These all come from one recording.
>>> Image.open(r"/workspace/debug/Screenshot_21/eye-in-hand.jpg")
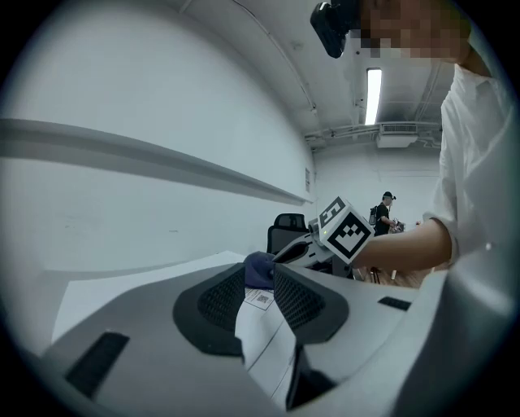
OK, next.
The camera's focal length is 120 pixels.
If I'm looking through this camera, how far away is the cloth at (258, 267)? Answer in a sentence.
Along the camera's viewing axis, the cloth at (258, 267) is 0.23 meters out.
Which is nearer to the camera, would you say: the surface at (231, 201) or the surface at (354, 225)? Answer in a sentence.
Between the surface at (354, 225) and the surface at (231, 201), the nearer to the camera turns out to be the surface at (354, 225).
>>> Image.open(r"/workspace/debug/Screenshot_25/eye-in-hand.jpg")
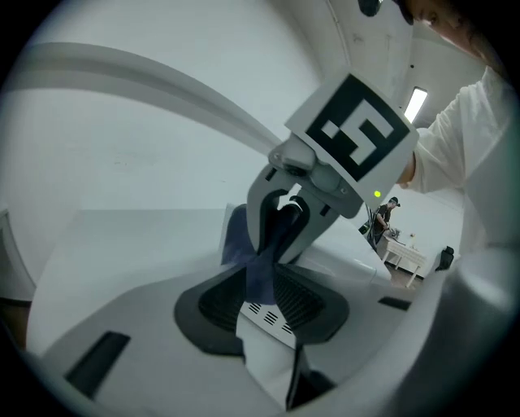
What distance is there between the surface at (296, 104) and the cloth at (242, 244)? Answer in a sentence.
The cloth at (242, 244) lies at a distance from the surface at (296, 104) of about 1.46 meters.
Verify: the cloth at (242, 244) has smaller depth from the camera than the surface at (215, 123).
yep
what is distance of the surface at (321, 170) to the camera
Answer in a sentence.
In camera coordinates, the surface at (321, 170) has a depth of 0.11 meters.
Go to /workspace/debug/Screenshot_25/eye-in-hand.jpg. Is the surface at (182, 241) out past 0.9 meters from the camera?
nope
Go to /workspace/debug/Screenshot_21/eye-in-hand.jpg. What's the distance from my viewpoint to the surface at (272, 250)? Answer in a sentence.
In camera coordinates, the surface at (272, 250) has a depth of 1.29 meters.
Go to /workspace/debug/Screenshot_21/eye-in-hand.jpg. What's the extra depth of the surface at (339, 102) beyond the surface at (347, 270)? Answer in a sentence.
Measured from the camera, the surface at (339, 102) sits behind the surface at (347, 270) by 1.47 meters.
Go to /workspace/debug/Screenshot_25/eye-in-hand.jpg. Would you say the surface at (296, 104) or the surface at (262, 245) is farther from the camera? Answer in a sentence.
When the surface at (296, 104) and the surface at (262, 245) are compared by camera distance, the farther is the surface at (296, 104).
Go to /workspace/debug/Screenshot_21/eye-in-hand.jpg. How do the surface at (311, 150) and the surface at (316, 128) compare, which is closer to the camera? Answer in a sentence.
In the depth comparison of the surface at (311, 150) and the surface at (316, 128), the closer one is the surface at (316, 128).
